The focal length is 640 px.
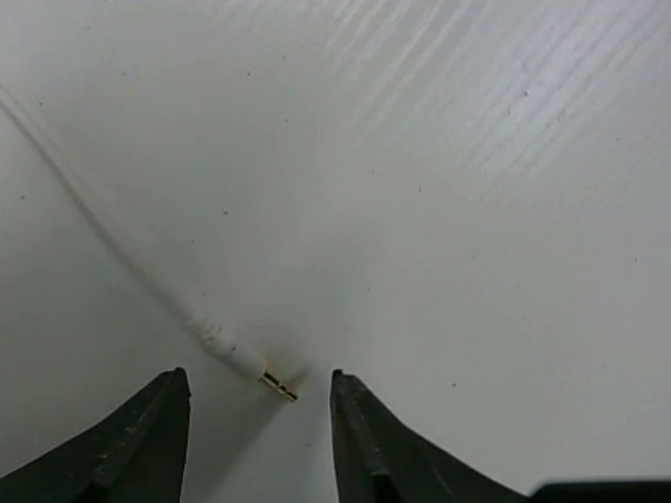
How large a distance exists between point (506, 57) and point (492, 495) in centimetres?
10.2

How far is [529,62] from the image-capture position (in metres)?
0.147

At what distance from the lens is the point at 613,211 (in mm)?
162

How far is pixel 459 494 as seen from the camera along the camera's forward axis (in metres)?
0.076

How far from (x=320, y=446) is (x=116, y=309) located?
2.52 inches

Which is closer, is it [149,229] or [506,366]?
[149,229]

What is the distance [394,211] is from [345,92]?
0.029 metres

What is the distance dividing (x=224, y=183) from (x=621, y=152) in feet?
0.307

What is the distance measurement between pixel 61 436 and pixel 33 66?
3.47 inches

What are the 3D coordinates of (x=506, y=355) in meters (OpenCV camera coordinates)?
(0.045, 0.027, 0.169)

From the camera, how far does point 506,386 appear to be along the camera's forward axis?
172 millimetres

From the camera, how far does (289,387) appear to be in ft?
0.526

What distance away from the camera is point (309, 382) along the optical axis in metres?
0.161

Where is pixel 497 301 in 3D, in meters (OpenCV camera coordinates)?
(0.040, 0.013, 0.164)

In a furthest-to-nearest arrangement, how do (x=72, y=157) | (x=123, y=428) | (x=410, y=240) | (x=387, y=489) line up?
1. (x=410, y=240)
2. (x=72, y=157)
3. (x=123, y=428)
4. (x=387, y=489)

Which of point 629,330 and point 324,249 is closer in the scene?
point 324,249

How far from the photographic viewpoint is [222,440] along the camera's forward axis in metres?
0.162

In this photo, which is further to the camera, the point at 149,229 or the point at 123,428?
the point at 149,229

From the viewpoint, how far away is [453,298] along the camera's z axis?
161 mm

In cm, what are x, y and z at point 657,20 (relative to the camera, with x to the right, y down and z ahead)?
(7.0, -5.0, 15.0)

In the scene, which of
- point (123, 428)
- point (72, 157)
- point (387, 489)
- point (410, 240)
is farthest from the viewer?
point (410, 240)

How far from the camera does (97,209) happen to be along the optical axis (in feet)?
0.455

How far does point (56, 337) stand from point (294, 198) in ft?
0.213
